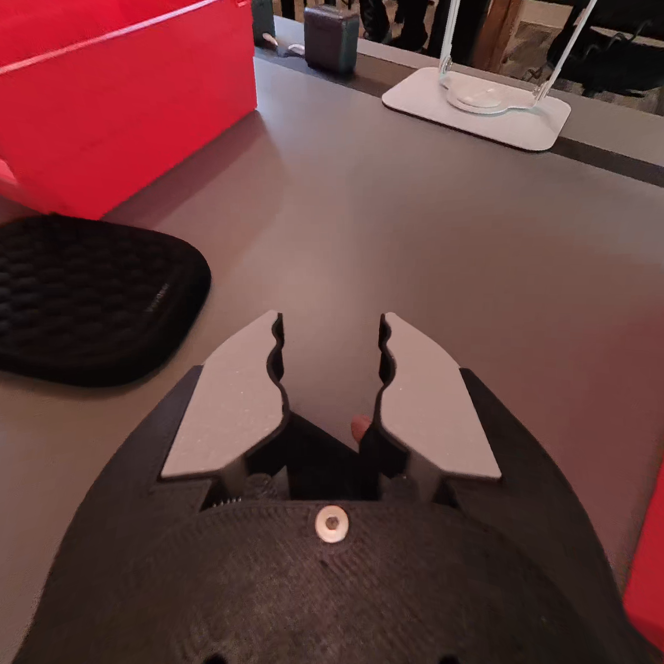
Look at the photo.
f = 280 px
Between the spot at pixel <622, 281> and the spot at pixel <282, 429>, the one more in the foreground is the spot at pixel <282, 429>.
Of the spot at pixel <8, 135> and the spot at pixel <56, 210>, the more remote from the camera is the spot at pixel <56, 210>.
The spot at pixel <515, 87> lies at roughly 42 cm from the camera.
The distance from the camera to the spot at pixel <294, 188> comes out to 28 cm.
From where the picture was taken, the spot at pixel <396, 372> is about 9 cm away.
